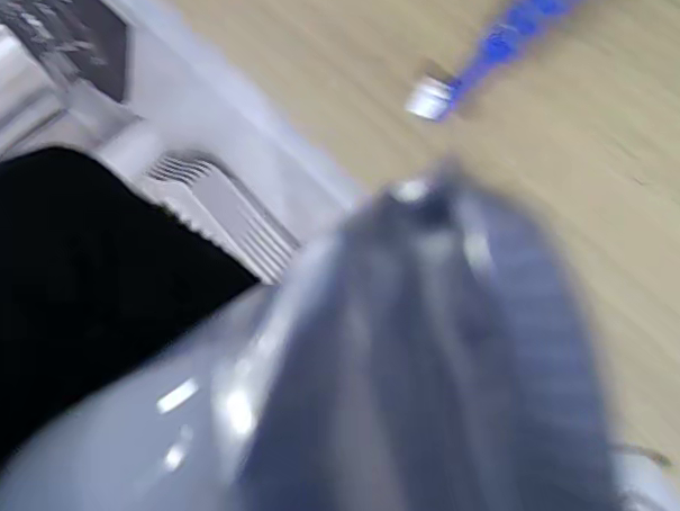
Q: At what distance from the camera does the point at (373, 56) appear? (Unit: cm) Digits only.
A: 38.5
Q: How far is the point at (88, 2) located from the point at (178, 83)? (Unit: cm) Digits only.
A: 15.1
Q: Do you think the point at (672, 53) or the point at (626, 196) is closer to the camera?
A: point at (672, 53)
